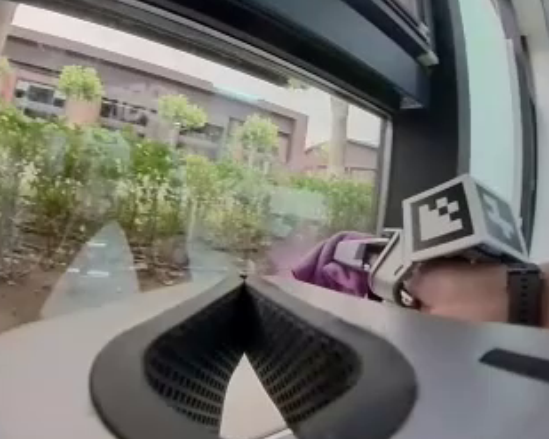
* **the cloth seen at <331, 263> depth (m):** 0.33
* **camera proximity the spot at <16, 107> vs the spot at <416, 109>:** spot at <16, 107>
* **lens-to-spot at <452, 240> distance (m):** 0.19
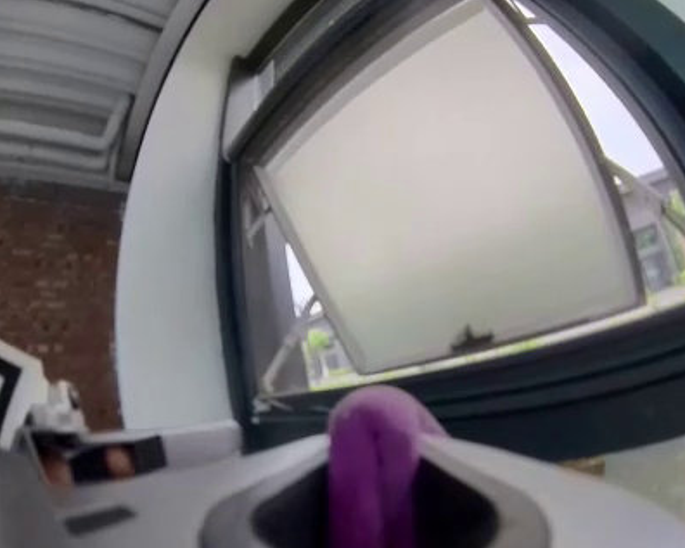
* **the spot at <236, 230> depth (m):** 0.69
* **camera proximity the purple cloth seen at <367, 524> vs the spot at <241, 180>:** purple cloth seen at <367, 524>
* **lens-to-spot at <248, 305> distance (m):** 0.62
